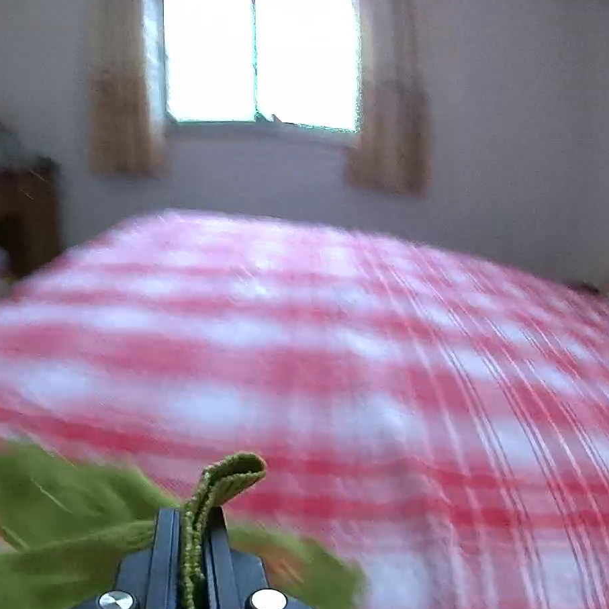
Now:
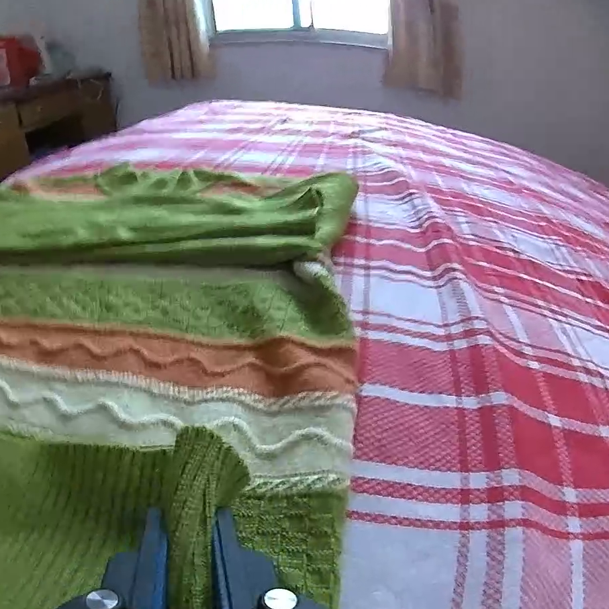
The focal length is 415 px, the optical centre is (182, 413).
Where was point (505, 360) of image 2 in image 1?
out of view
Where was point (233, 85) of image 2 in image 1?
[188, 185]
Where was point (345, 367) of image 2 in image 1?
out of view
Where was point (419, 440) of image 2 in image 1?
out of view
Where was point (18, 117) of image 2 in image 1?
out of view
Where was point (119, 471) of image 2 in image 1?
out of view
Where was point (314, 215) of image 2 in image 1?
out of view
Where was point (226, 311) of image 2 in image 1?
out of view
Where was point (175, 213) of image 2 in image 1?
out of view
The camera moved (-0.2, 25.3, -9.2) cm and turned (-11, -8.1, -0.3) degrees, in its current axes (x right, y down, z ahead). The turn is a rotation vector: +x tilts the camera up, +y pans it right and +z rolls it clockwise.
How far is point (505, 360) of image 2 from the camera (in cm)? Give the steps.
Match in image 1: out of view, so can't triangulate
Estimated depth ≈ 16.3 cm
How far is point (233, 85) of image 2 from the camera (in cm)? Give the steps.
Match in image 1: (188, 185)
Lens distortion: too large to triangulate
Estimated depth ≈ 162.4 cm
